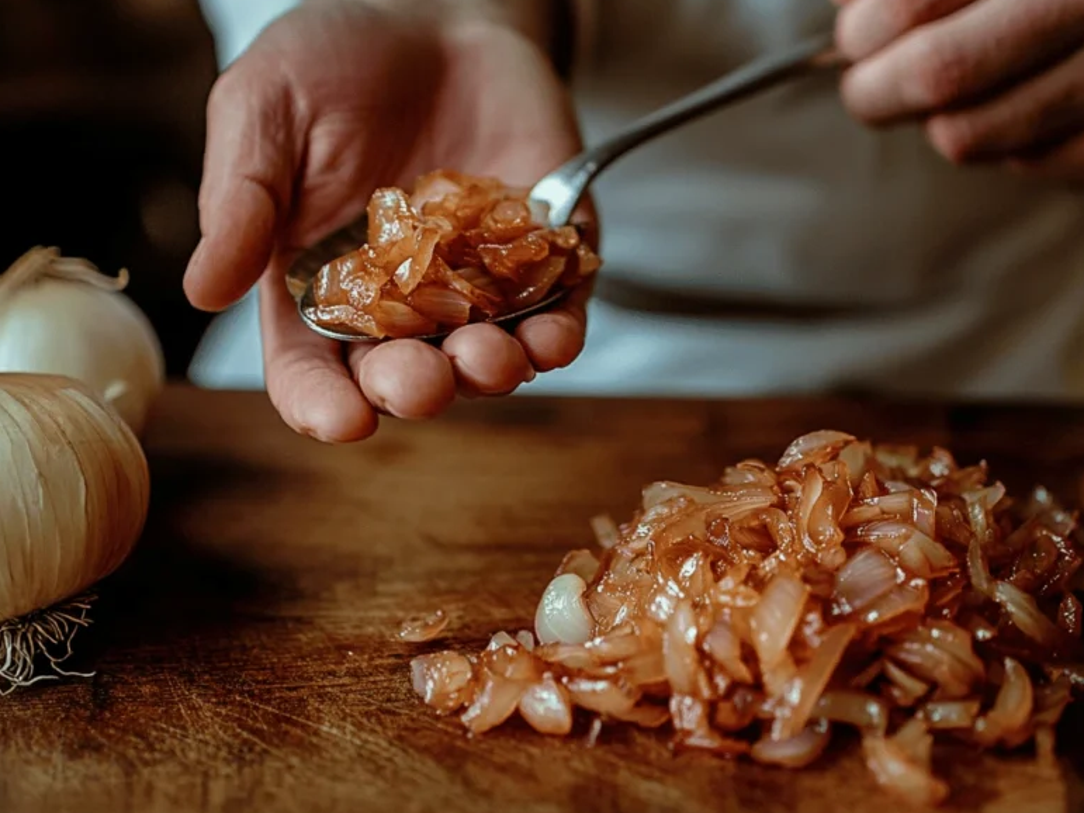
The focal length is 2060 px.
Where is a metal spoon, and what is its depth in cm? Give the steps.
Position in the image: (575, 172)
Endpoints: (298, 305), (834, 51)
Span in pixels = sqrt((834 - 298)^2 + (305 - 51)^2) = 593 px
Physical span: about 16.3 cm
Depth = focal length * physical span / span in pixels = 2060 * 16.3 / 593 = 56.6 cm
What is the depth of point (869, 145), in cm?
68.9
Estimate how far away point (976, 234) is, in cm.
70.3
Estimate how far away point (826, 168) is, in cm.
69.1
